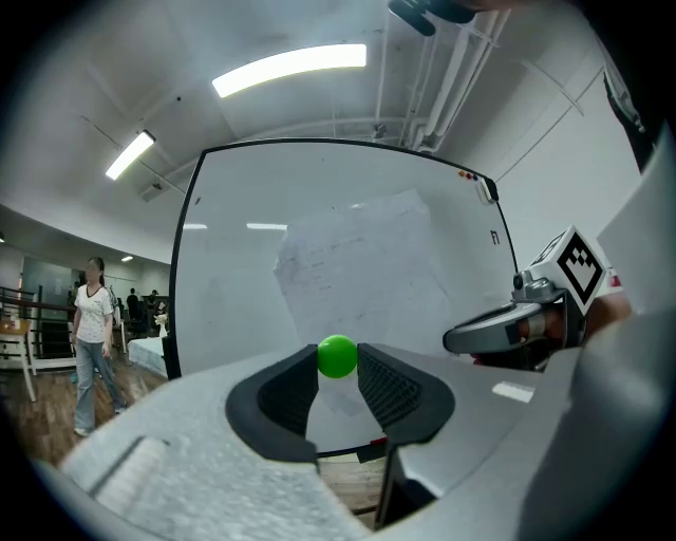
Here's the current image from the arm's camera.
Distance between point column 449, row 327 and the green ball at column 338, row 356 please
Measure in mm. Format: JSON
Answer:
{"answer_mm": 424}
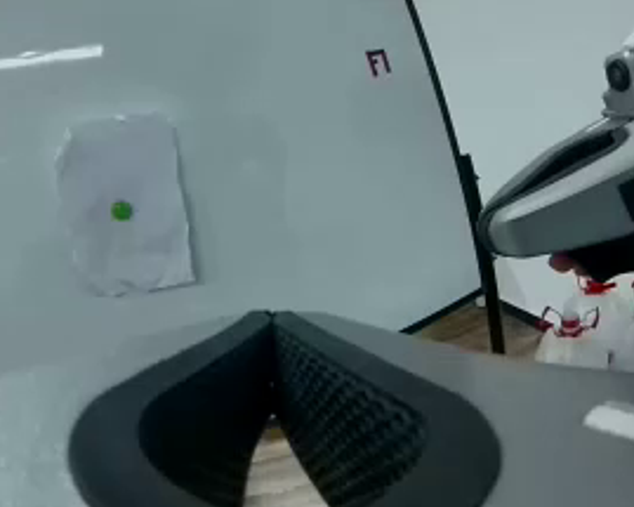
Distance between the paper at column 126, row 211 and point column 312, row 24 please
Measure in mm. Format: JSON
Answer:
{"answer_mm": 523}
